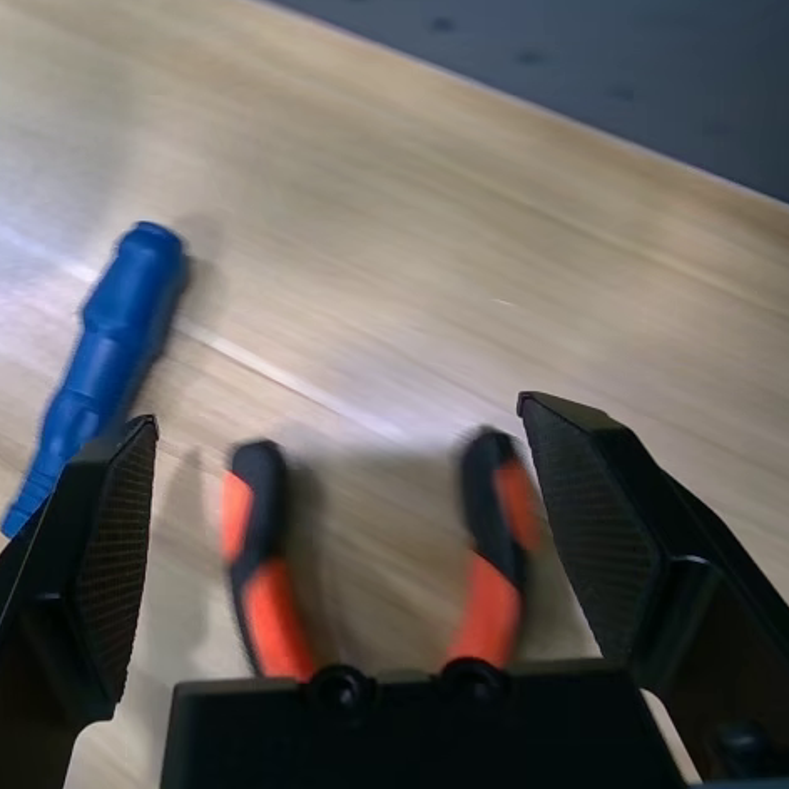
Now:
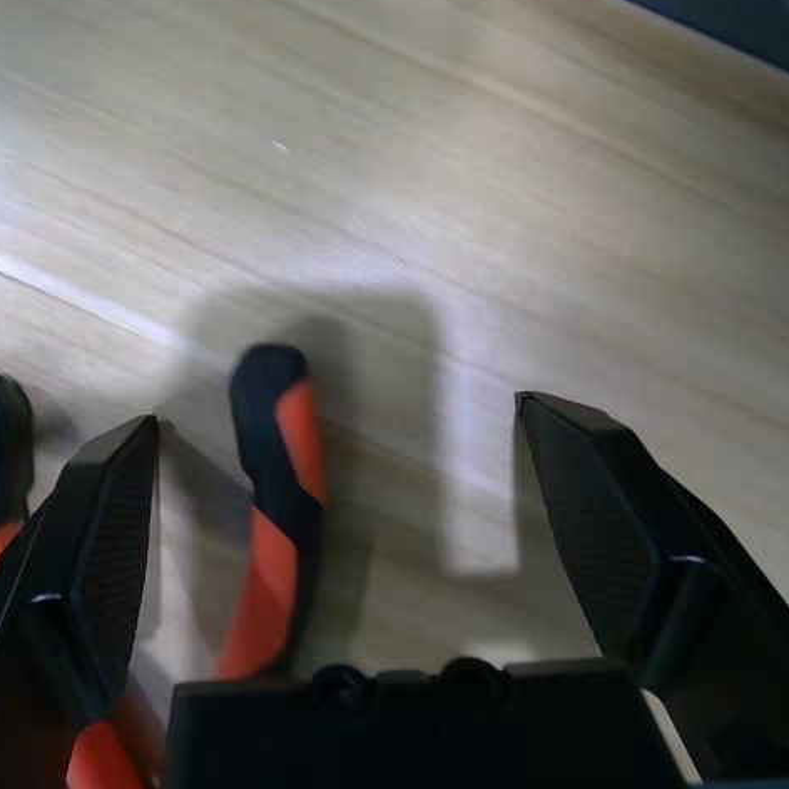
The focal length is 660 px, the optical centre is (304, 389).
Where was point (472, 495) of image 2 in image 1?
hidden
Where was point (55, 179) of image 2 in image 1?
[331, 320]
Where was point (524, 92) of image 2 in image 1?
[699, 268]
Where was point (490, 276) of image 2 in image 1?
[674, 410]
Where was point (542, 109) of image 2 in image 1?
[715, 281]
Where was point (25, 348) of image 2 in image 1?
[300, 444]
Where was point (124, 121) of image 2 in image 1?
[384, 280]
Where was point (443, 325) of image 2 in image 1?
hidden
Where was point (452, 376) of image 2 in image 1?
hidden
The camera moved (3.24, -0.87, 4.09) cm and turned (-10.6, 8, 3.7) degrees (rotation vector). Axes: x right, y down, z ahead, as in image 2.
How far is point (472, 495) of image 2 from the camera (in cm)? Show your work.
Same point in image 1: hidden, so can't triangulate
Depth ≈ 14.1 cm
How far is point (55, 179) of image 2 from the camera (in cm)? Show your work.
Same point in image 1: (331, 320)
Lens distortion: small
Corrected for the turn = (331, 320) rotated by (10.6, -8, -3.7) degrees = (229, 193)
Parallax in x = 229 - 55 = 174 px
Pixels from centre = 229 - 304 = -75 px
Depth = (focal length × move right - pixels from centre × move ahead) / parallax = (660 × 3.24 - (-75) × 4.09) / 174 = (2138.4 - (-306.75)) / 174 = 2445.15 / 174 = 14.1 cm
